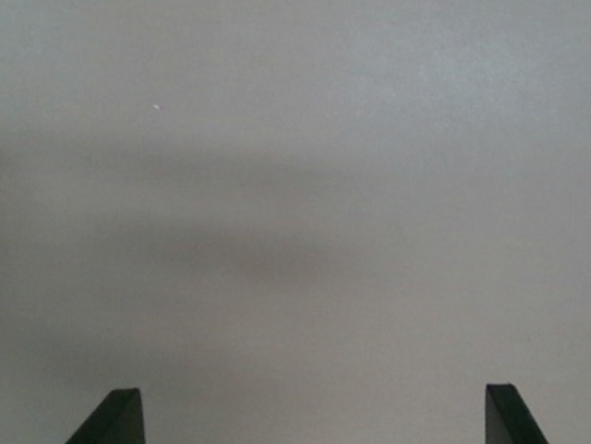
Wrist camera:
The distance between the lens and the point at (33,56) is 56 cm.
The direct distance between the point at (566,150) and the point at (122,11) works out to 44 cm.
The distance of the point at (68,116) from the point at (519,174) is about 44 cm.
The straight-line distance between the point at (33,56) and the point at (227,98) is 19 cm.
The range from the camera to the point at (122,11) is 55 cm.
The photo places the point at (227,98) at a depth of 55 cm.
